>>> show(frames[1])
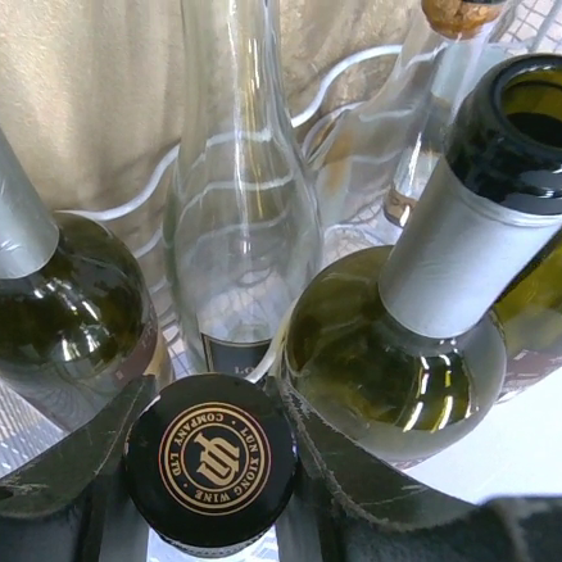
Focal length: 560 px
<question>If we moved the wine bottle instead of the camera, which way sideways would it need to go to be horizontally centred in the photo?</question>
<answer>Right.</answer>
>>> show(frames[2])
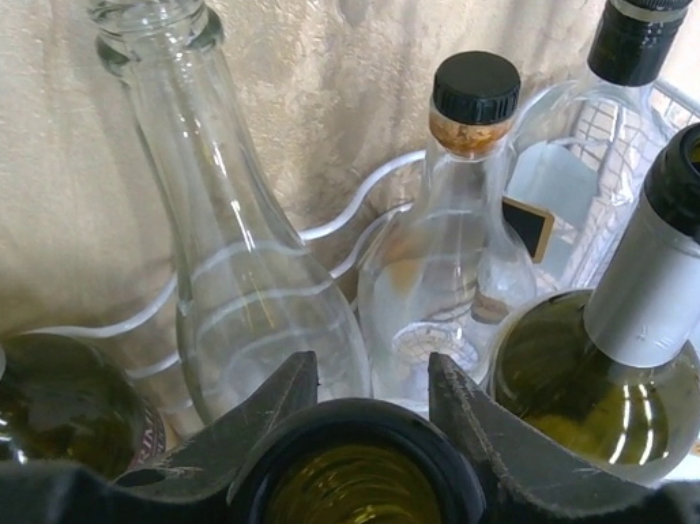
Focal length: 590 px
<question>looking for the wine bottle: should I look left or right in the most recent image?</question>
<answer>Right.</answer>
